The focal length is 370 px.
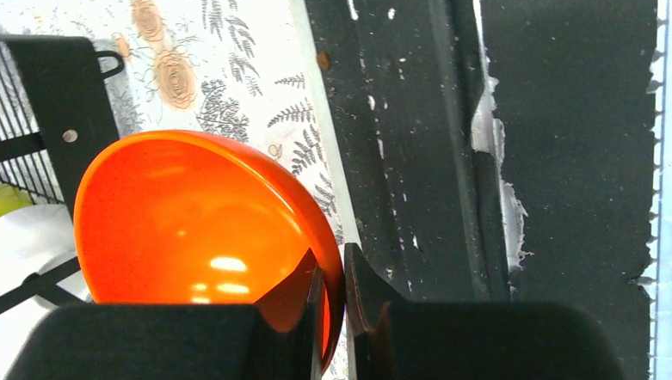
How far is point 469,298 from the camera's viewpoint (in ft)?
0.691

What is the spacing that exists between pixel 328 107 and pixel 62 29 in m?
0.249

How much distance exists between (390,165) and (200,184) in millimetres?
100

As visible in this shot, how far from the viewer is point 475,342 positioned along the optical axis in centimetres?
3.2

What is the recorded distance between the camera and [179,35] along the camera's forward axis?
0.245 meters

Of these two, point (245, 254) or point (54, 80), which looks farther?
point (54, 80)

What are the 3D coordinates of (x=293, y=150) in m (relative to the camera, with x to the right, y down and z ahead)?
(-0.026, -0.025, 0.235)

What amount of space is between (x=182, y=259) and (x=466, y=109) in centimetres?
14.9

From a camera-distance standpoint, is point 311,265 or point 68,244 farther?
point 68,244

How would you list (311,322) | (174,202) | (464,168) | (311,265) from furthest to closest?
(464,168)
(174,202)
(311,265)
(311,322)

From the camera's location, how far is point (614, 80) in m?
0.141

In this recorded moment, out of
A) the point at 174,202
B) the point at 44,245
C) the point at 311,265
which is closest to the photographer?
the point at 311,265

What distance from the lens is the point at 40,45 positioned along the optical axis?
0.768 feet

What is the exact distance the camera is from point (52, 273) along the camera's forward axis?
27.0 cm

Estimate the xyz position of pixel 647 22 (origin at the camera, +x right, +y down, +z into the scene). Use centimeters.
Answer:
(11.2, -6.0, 13.1)

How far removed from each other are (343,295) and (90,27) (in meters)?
0.298

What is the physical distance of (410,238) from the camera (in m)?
0.216

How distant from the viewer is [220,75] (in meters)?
0.240

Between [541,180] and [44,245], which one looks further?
[44,245]

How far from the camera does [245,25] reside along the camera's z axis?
217 mm

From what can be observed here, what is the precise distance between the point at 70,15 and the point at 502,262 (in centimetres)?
35.6

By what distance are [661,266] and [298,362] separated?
18.0 centimetres

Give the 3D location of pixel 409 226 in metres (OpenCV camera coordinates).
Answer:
(0.043, 0.021, 0.213)
